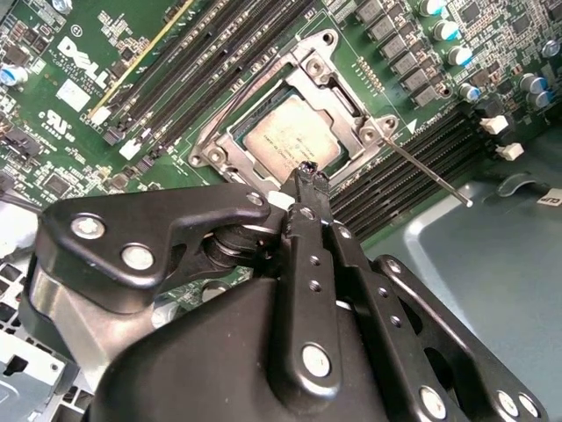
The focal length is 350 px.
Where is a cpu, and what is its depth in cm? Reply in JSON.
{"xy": [291, 144], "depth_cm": 18.6}
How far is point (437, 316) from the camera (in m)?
0.102
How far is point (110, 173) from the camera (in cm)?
20.1
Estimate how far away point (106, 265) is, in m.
0.064
